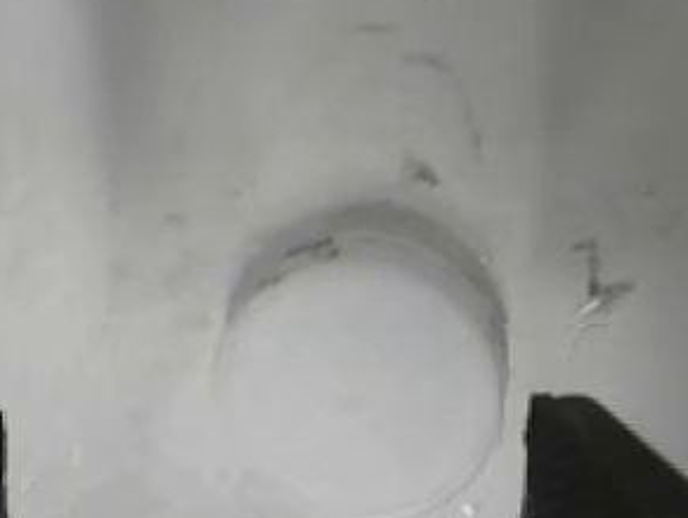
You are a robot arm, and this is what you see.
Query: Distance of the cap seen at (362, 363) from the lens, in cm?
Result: Approximately 15.3 cm
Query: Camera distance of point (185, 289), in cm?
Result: Approximately 15.6 cm
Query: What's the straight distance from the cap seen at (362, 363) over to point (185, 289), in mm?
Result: Approximately 26 mm
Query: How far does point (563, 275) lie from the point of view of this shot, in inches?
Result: Approximately 5.8 in
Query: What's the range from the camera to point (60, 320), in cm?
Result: Approximately 16.0 cm
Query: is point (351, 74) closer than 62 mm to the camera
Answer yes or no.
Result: No
